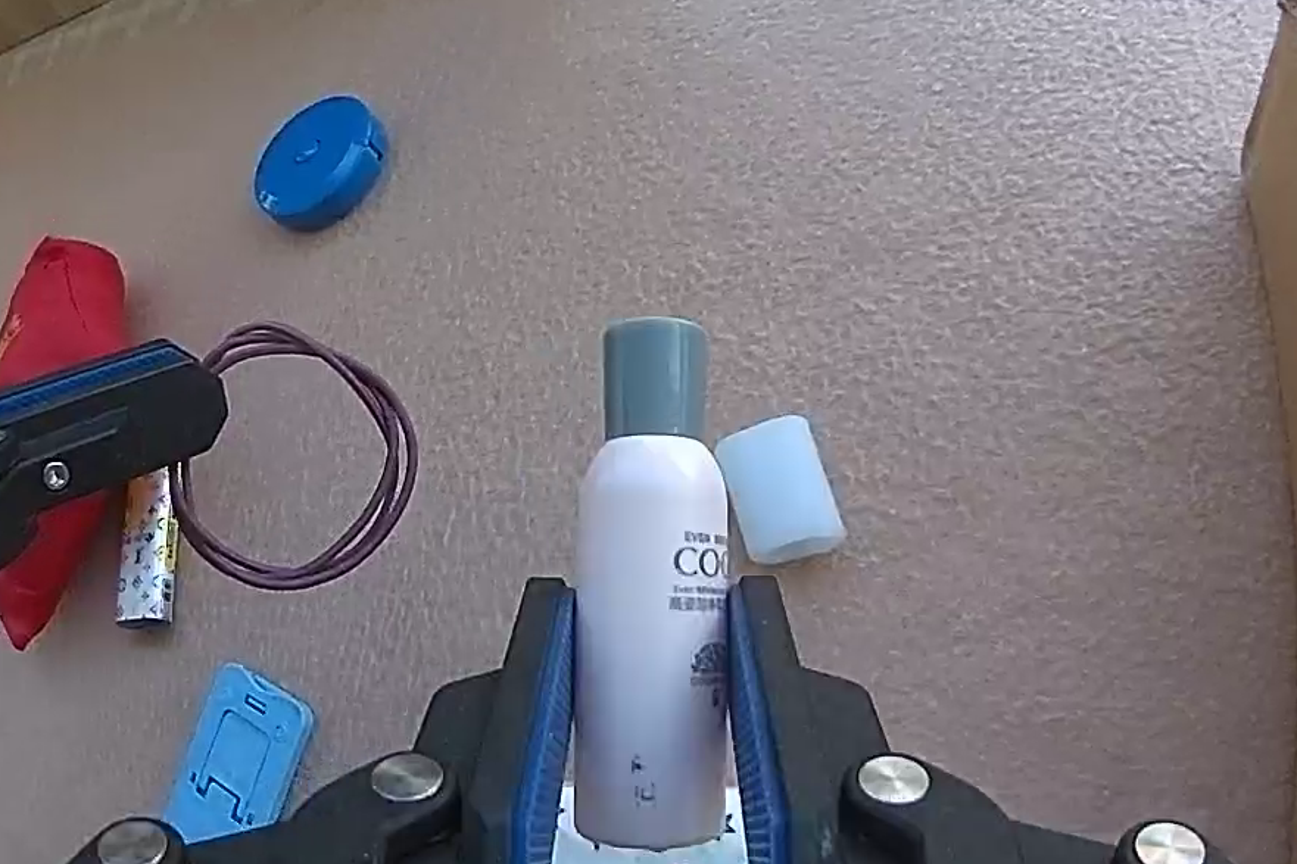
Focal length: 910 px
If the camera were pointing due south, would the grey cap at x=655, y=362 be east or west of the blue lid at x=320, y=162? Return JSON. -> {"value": "west"}
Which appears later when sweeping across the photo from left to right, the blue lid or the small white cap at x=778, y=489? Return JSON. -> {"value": "the small white cap"}
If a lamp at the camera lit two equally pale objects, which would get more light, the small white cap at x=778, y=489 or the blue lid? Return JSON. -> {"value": "the small white cap"}
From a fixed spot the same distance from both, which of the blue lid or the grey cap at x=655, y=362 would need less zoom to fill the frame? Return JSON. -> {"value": "the blue lid"}
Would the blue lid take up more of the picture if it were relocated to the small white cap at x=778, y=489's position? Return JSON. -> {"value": "yes"}
